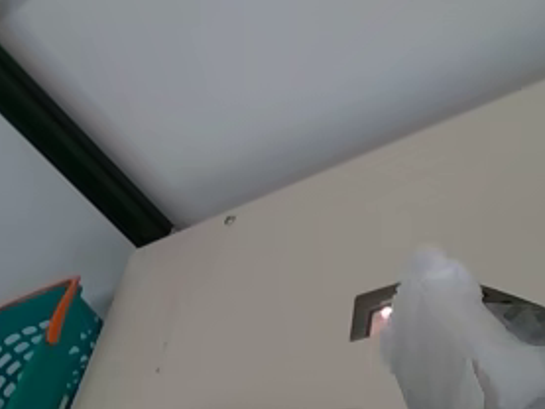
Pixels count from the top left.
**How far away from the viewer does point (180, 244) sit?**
I'd say 929 millimetres.

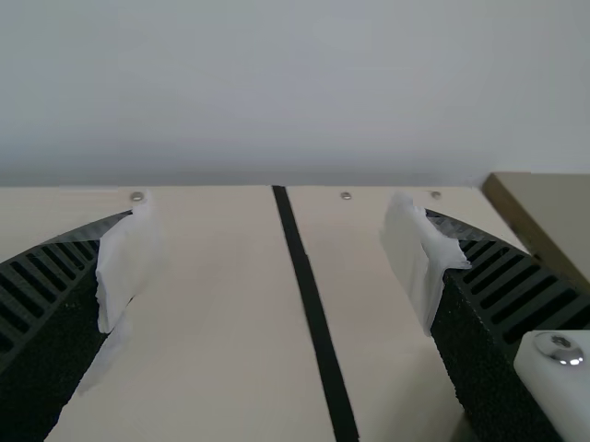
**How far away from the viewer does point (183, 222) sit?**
I'd say 394 millimetres.

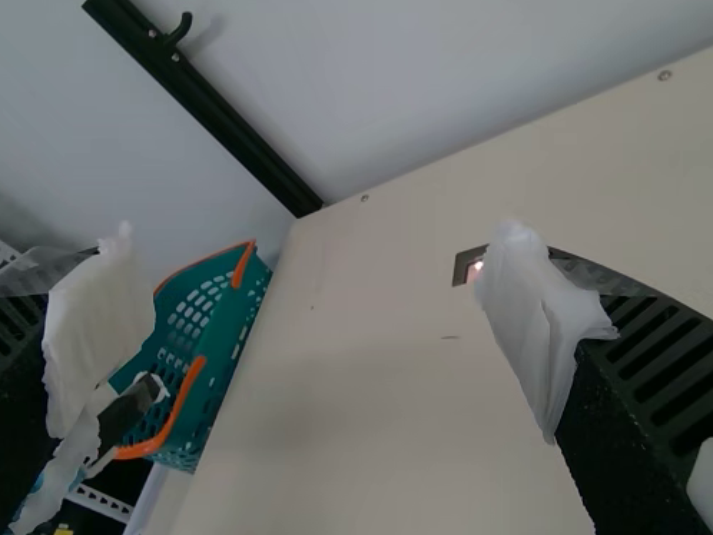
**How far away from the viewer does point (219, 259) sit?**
I'd say 1035 millimetres.

